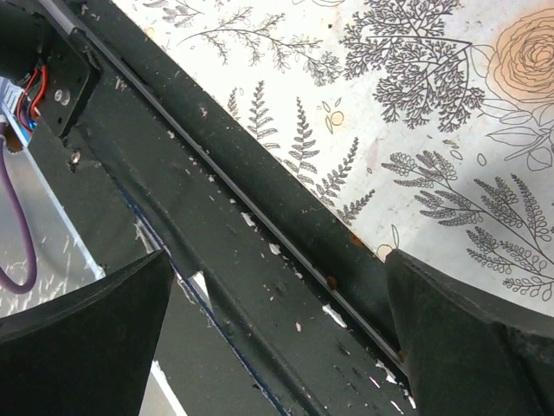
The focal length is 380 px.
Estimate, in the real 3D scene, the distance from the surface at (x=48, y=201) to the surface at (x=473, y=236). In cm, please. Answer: 33.9
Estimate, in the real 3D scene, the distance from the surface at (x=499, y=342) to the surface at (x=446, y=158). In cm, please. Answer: 11.2
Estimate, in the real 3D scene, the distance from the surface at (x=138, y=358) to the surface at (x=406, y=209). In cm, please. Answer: 12.7
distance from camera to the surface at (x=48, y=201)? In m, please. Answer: 0.334
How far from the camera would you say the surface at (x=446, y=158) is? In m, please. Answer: 0.166
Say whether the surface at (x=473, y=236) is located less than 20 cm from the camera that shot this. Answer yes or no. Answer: Yes.
